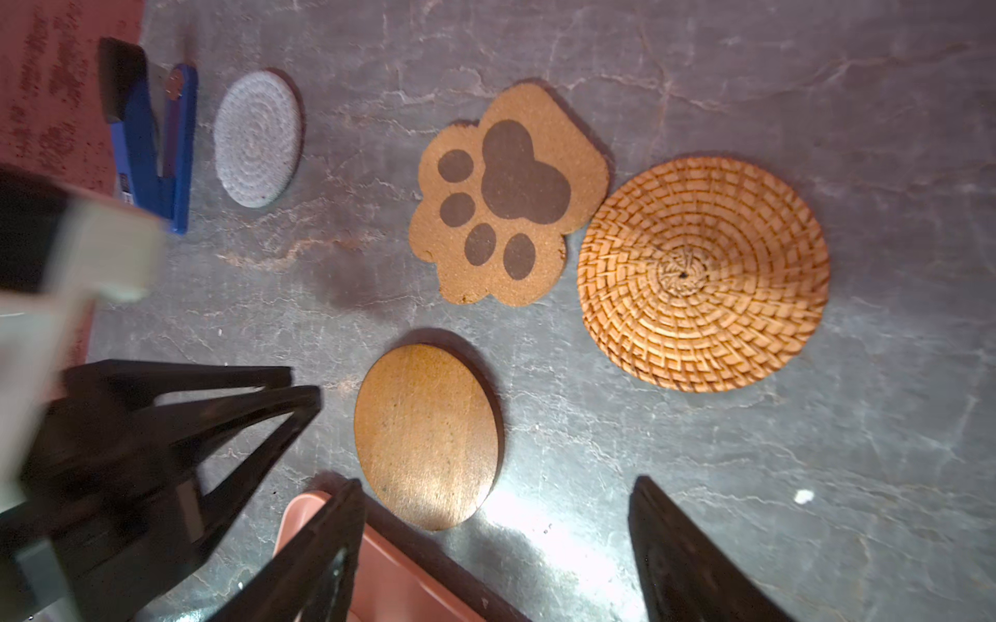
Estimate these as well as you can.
| lateral gap from the gripper to the beige woven coaster seen at (703, 264) | 4.1 inches to the right |
| fingertip aim correction toward the blue stapler seen at (157, 191) | 12.1 inches to the left and 1.1 inches up |
| range to the brown disc seen at (423, 422) from gripper tips | 5.4 inches |
